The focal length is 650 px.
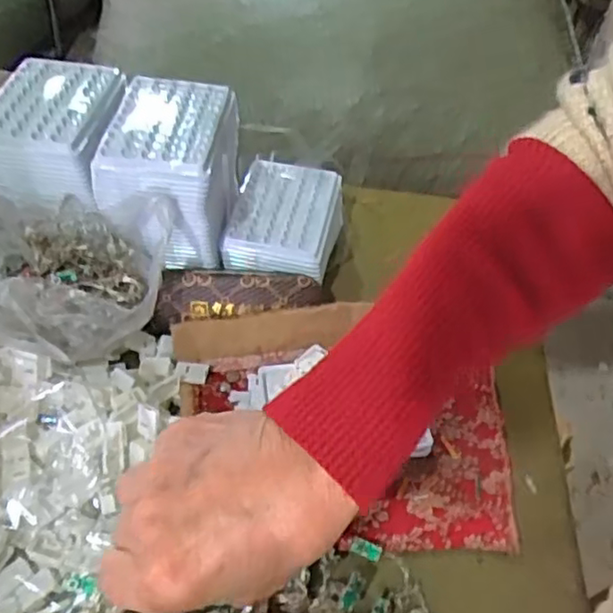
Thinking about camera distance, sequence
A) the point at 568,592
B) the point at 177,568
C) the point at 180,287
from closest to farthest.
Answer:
the point at 177,568 < the point at 568,592 < the point at 180,287

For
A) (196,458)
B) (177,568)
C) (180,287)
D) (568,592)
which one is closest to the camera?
(177,568)

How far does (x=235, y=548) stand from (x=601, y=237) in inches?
8.27

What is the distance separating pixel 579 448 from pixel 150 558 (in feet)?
4.385

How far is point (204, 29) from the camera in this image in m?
1.234

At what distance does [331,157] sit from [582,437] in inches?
32.87

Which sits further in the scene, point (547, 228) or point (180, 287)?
point (180, 287)

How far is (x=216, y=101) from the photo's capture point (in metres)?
0.527

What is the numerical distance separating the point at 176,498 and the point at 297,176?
0.411 meters

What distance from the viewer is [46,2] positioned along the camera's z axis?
4.377 feet

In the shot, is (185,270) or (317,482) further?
(185,270)

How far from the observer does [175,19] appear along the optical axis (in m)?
1.231

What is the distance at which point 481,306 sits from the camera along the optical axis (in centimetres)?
27.6

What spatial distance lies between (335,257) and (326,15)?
844 millimetres

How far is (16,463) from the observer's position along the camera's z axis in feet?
1.535

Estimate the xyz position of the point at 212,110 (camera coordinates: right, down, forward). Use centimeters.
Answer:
(-7.6, -15.9, 52.1)

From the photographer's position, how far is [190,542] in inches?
9.93

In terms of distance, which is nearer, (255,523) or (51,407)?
(255,523)

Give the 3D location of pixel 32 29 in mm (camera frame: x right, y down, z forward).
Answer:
(-586, -594, 1386)

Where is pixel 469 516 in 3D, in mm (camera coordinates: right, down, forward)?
(124, 160, 494)

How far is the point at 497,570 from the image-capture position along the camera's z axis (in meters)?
0.478

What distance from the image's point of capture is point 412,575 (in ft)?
1.522

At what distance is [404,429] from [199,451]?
87 mm
